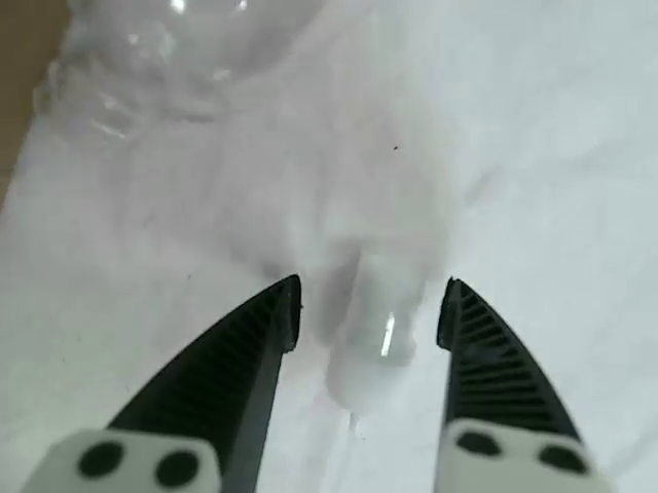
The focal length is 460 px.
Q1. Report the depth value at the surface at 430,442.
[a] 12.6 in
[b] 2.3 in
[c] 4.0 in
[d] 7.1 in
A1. d

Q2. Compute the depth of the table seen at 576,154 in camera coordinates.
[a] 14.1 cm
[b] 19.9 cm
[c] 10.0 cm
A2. a

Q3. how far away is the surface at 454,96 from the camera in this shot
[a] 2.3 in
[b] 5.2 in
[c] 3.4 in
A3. b

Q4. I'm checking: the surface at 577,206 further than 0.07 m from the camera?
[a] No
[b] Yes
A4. b

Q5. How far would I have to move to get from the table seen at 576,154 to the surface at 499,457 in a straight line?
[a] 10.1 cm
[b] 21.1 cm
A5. a

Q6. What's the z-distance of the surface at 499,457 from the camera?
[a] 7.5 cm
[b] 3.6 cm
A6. a

